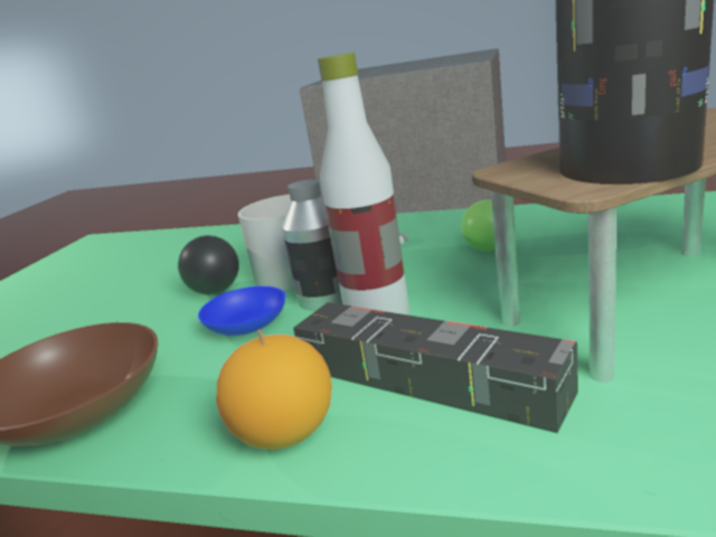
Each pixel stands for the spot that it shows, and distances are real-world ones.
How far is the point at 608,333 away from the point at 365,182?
0.212m

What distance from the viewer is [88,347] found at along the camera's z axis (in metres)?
0.522

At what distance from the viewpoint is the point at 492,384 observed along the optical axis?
0.372 metres

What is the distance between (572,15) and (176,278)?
1.782 ft

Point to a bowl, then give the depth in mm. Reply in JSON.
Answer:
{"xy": [73, 382], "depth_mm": 506}

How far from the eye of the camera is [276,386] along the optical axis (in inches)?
13.94

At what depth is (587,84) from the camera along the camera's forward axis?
0.353 meters

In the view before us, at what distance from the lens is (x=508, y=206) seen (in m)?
0.451

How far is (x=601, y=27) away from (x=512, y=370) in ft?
0.680

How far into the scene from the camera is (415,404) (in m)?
0.411

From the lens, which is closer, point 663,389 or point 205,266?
point 663,389

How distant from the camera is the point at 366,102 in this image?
1531 millimetres

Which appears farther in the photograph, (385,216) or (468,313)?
(468,313)

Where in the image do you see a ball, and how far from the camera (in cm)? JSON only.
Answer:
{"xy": [208, 264], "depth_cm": 61.8}

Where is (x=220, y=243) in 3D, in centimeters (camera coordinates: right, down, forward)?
(-14.8, -2.7, 63.4)

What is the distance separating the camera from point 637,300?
19.57 inches

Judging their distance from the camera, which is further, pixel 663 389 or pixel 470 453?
pixel 663 389

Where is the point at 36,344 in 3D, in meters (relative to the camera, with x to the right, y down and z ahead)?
(-0.280, 0.066, 0.509)

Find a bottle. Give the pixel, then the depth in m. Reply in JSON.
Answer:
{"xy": [310, 247], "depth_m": 0.549}

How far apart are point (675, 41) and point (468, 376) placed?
230mm
